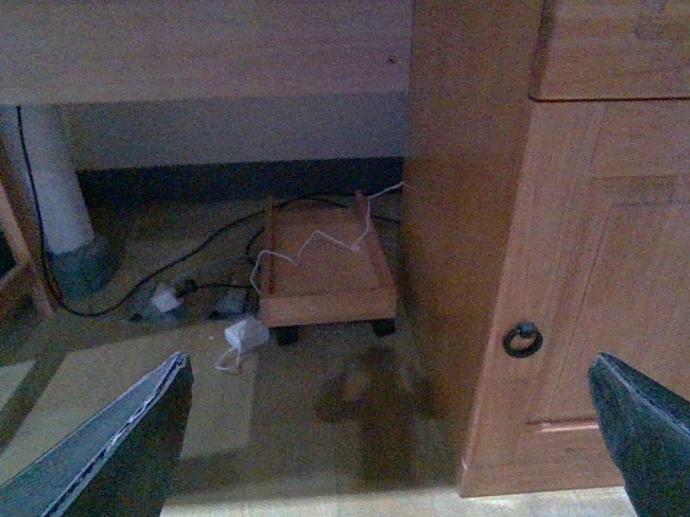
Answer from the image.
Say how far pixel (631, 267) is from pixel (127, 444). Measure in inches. Around 19.3 inches
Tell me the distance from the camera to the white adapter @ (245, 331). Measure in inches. Around 36.8 inches
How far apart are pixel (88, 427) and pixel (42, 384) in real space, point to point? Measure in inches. Around 36.7 inches
